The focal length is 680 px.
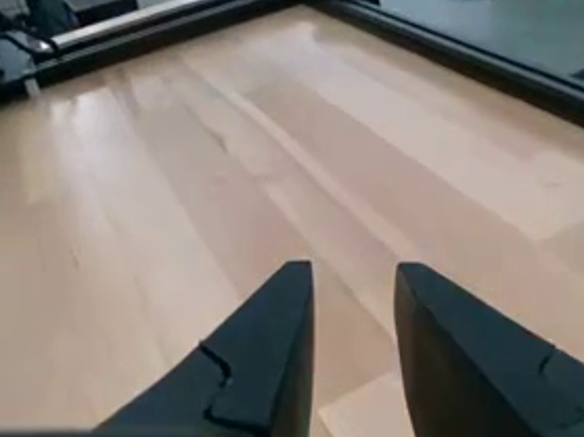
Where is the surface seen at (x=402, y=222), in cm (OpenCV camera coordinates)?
(6.2, 0.2, 38.1)

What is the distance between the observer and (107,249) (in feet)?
1.374

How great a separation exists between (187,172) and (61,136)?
159 mm

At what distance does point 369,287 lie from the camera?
1.120 ft

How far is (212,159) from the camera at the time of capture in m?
0.490

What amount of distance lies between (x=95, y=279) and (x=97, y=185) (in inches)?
4.65

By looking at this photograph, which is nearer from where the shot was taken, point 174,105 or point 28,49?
point 174,105

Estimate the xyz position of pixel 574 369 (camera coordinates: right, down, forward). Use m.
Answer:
(0.029, 0.015, 0.070)

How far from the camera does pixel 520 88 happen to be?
470mm

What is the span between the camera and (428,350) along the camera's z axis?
0.089m

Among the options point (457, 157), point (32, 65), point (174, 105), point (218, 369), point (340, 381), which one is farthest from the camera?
point (32, 65)

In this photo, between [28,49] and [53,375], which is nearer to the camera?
[53,375]

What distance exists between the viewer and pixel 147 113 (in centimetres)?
58.5

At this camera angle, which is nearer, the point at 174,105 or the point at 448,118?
the point at 448,118

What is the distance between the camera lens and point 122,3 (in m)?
2.525

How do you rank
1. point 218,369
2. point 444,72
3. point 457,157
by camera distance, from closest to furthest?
point 218,369 < point 457,157 < point 444,72

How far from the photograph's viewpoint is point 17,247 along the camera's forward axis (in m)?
0.440

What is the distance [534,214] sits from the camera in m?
0.362

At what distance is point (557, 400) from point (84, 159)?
0.509 meters

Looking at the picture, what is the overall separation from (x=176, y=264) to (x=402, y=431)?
17.4 centimetres

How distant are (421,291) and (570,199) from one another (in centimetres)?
30.4

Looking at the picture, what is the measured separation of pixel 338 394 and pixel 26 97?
52.5 cm

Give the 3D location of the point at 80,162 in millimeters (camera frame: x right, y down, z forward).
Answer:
(-165, -45, 530)
